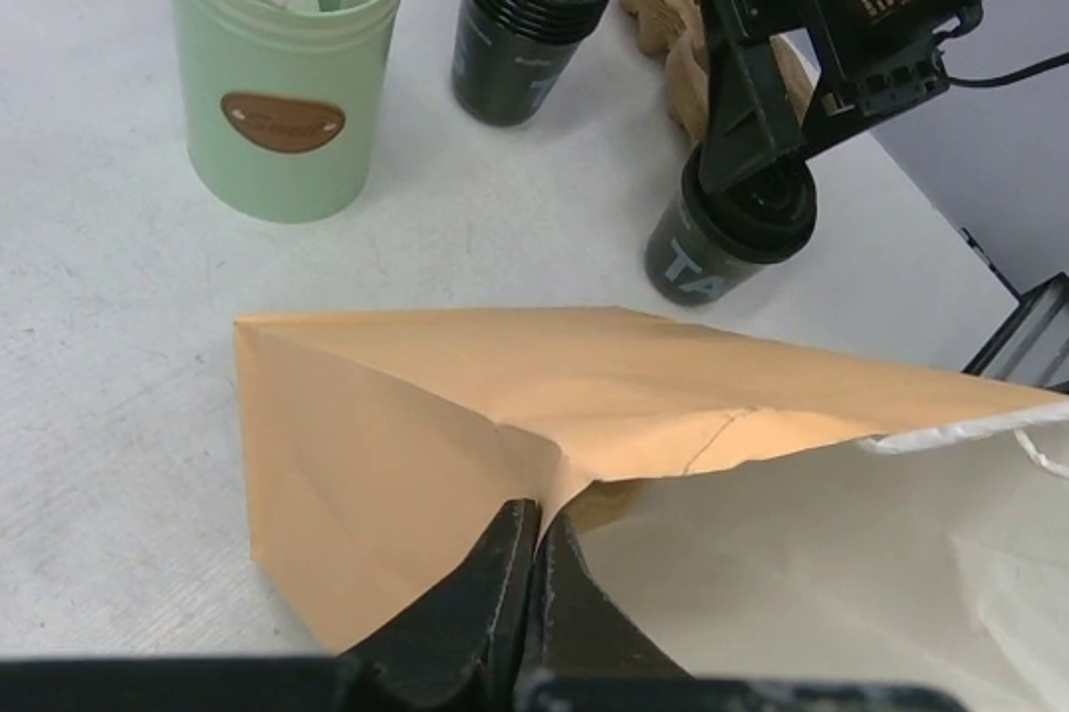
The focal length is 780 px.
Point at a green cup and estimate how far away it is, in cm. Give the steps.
Pixel: (282, 88)
Edge pixels: (183, 86), (381, 86)
Size in the image = 381 - 183 = 198 px
True size ≈ 9.7 cm
Distance = focal length * true size / size in the image = 780 * 9.7 / 198 = 38.2 cm
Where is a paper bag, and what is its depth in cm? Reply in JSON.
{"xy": [776, 550], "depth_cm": 29.3}
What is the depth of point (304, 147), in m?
0.403
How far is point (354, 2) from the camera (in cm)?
36.6
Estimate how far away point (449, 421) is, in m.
0.172
